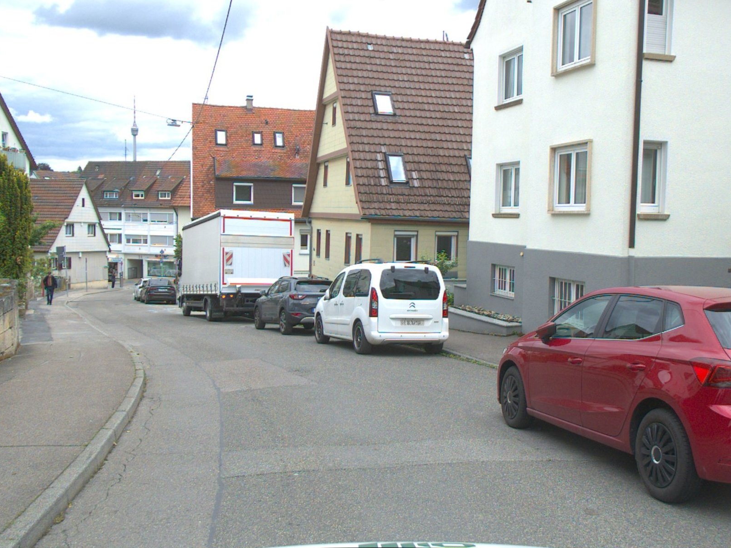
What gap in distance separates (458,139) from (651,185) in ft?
45.0

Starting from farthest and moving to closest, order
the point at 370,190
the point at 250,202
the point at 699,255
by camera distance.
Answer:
1. the point at 250,202
2. the point at 370,190
3. the point at 699,255

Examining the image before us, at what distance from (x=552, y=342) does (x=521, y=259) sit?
41.9ft

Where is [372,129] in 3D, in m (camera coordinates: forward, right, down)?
(26.68, 0.23, -4.99)

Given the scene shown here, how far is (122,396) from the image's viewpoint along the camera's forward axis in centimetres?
908

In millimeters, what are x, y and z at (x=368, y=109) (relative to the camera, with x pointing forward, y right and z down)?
(27129, 94, -5761)

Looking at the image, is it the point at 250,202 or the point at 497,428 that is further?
the point at 250,202

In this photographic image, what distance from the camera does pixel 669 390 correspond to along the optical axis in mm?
5041

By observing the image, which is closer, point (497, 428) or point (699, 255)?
point (497, 428)

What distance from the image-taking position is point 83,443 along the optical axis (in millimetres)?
6483

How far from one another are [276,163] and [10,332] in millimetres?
34968

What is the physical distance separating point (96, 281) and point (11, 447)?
7190 cm

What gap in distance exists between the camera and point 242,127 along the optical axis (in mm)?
48468

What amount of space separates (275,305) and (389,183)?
7.11 m

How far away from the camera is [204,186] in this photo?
45085 millimetres

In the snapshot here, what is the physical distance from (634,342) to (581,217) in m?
9.99

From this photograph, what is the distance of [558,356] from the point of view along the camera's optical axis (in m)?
6.71

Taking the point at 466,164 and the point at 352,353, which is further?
the point at 466,164

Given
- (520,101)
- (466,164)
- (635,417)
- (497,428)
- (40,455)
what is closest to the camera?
(635,417)

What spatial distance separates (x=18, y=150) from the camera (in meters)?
45.0

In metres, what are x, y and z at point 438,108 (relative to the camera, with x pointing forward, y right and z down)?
(28.05, 2.80, -6.03)

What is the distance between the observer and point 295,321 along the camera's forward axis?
19416 millimetres

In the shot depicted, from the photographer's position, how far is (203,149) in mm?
46624
